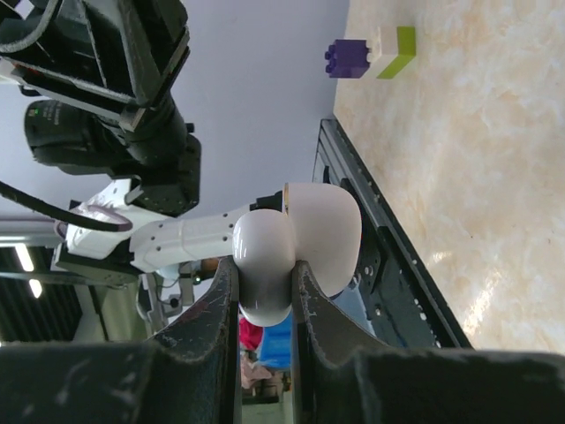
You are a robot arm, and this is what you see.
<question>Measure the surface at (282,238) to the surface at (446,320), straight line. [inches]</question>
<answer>11.2</answer>
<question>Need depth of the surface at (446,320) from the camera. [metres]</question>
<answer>0.349</answer>
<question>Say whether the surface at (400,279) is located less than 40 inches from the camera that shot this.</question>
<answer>yep</answer>
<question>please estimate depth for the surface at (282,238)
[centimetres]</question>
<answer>12.5</answer>
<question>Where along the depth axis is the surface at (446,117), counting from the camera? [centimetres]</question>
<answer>34.5</answer>
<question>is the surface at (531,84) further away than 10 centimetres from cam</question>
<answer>yep</answer>
